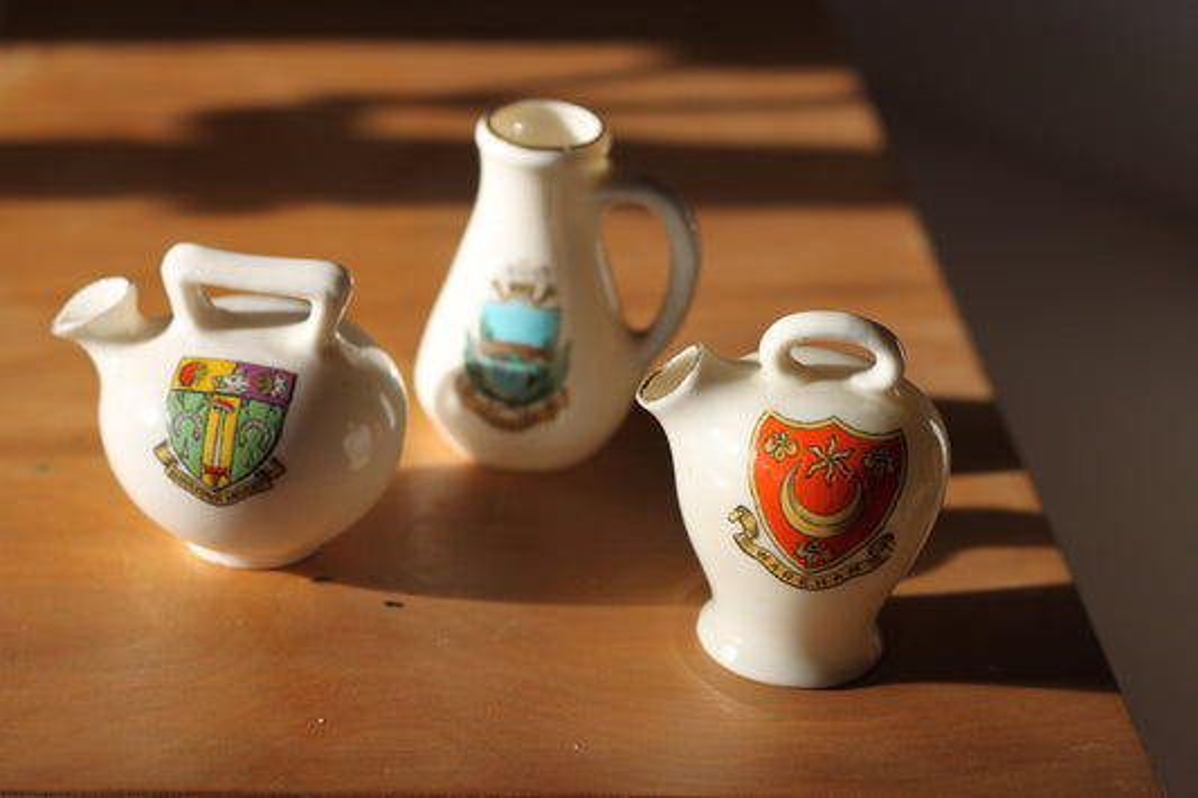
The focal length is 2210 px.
Is the crest ware jug at (801,491) more than 3 centimetres wide, edge to edge?

Yep

Does the miniature pitcher at (542,297) fit in 7.9 centimetres of space side to side?

Yep

how long is the jug base at (781,655) actually, not in the image
Give it in centimetres. Roughly is fine.

3

Quick check: width of the jug handle at (677,252) (centimetres)? Roughly is fine.

2

What is the maximum extent of the miniature pitcher at (542,297) (centimetres)? Roughly is fine.

7

